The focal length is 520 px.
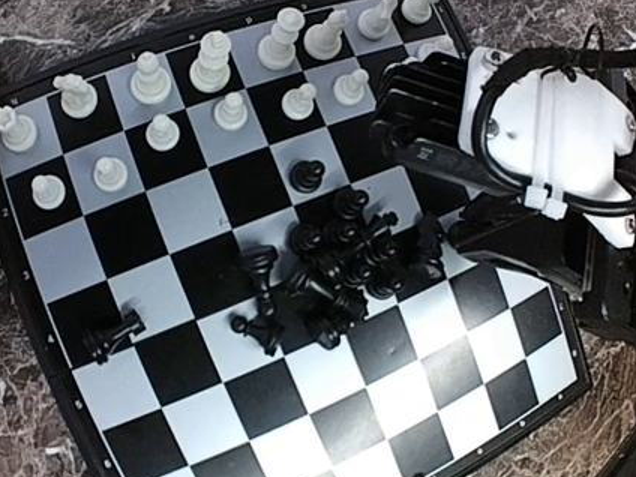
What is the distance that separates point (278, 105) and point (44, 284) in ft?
0.466

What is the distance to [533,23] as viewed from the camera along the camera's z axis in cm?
32.3

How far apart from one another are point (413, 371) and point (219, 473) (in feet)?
0.359

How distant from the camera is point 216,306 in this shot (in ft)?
0.767

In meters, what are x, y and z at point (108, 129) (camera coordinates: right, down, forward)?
(-0.099, -0.052, 0.227)

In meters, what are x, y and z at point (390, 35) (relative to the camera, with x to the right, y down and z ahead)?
(0.041, -0.113, 0.271)

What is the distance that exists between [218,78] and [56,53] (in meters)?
0.095

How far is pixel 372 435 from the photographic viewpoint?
0.813ft

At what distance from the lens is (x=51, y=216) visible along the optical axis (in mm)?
217

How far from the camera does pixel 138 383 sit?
22.1 cm

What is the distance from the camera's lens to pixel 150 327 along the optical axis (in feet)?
0.739

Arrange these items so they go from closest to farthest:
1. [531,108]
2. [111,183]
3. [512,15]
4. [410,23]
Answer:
[531,108] < [111,183] < [410,23] < [512,15]

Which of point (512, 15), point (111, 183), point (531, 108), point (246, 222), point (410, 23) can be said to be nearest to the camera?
point (531, 108)

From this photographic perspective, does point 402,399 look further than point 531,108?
Yes

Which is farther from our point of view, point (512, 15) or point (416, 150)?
point (512, 15)

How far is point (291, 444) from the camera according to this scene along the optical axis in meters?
0.237

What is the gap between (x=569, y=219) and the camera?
176 mm

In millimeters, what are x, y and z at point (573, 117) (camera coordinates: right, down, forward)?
(79, -37, 143)

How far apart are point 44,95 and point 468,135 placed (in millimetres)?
198

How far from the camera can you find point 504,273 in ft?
0.905

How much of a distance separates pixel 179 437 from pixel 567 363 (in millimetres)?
226

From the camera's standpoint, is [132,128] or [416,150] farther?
[132,128]

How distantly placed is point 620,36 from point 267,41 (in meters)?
0.300
